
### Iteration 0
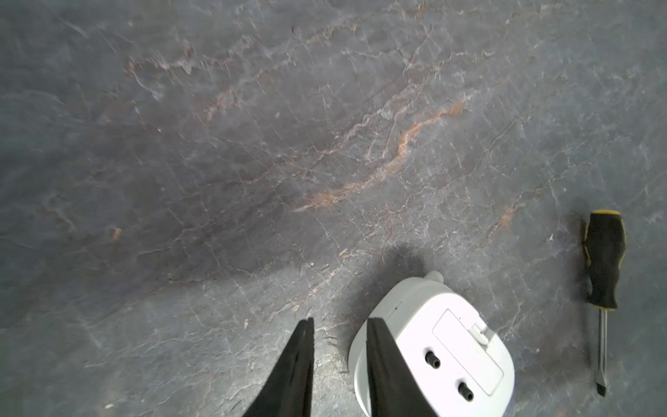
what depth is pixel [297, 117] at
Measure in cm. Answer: Its depth is about 17.0 centimetres.
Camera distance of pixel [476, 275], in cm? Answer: Estimated at 19.4 centimetres.
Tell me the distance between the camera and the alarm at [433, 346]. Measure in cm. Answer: 13.9 centimetres, roughly.
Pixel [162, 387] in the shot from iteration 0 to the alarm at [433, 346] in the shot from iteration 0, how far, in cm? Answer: Somewhere around 16.3 centimetres.
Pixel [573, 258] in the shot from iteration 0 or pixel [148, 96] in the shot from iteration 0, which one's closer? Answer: Pixel [148, 96] in the shot from iteration 0 is closer.

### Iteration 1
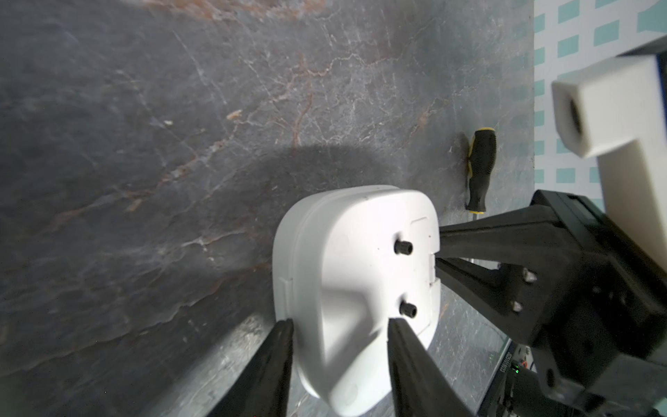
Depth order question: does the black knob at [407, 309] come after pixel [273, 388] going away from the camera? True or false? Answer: True.
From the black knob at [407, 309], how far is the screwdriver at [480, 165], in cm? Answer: About 18.3 centimetres apart.
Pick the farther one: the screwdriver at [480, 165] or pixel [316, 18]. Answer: The screwdriver at [480, 165] is farther.
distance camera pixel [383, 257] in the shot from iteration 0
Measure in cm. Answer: It's about 17.7 centimetres away.

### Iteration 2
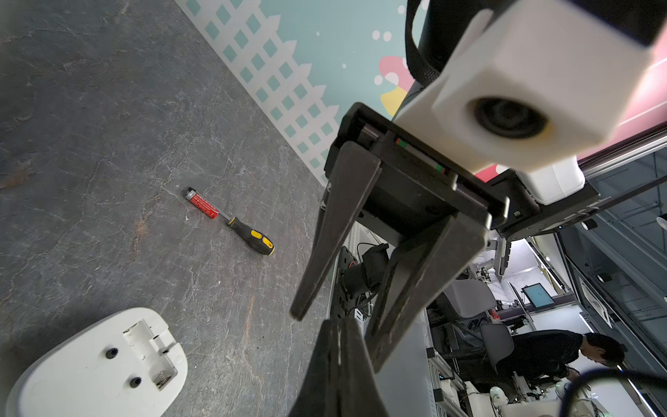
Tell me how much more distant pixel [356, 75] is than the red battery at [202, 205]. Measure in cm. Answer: I'd say 26.7 centimetres.
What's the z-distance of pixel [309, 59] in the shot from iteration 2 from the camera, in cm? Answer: Roughly 60.1 centimetres.

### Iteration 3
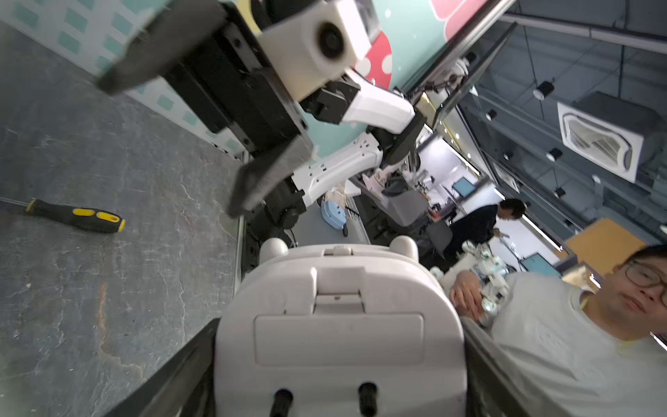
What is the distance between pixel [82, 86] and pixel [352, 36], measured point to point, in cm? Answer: That's roughly 57.2 centimetres.
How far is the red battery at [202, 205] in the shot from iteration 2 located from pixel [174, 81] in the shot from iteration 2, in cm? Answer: The distance is about 23.6 centimetres.
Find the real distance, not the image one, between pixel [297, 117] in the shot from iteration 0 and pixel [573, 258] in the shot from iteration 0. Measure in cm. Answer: The distance is about 27.9 centimetres.
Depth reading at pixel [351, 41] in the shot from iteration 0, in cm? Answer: Its depth is about 18.5 centimetres.
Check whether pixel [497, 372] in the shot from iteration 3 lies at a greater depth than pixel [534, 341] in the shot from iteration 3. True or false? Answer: False.
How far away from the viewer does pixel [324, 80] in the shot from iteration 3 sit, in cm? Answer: Approximately 18.2 centimetres.
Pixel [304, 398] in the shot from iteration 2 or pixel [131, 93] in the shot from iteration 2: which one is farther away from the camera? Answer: Looks like pixel [131, 93] in the shot from iteration 2.
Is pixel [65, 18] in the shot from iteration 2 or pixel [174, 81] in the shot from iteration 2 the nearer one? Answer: Pixel [65, 18] in the shot from iteration 2.
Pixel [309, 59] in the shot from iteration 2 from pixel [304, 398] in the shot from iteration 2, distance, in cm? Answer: That's roughly 67.1 centimetres.
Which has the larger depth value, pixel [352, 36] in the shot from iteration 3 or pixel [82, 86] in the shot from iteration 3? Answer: It's pixel [82, 86] in the shot from iteration 3.
